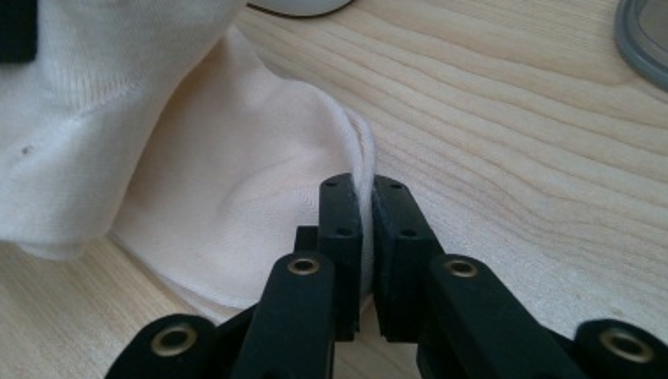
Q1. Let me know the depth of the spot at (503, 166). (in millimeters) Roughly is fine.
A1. Close to 123 mm.

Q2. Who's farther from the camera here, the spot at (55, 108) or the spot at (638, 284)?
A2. The spot at (638, 284) lies farther out.

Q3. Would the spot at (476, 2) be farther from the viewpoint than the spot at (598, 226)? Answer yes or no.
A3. Yes.

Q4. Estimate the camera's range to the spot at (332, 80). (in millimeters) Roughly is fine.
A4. Estimated at 153 mm.

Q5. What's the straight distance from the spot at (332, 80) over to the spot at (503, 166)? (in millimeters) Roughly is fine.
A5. It's about 72 mm.

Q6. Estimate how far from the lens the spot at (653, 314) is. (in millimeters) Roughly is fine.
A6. It's about 96 mm away.

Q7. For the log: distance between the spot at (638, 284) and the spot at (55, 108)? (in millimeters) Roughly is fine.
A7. I get 141 mm.

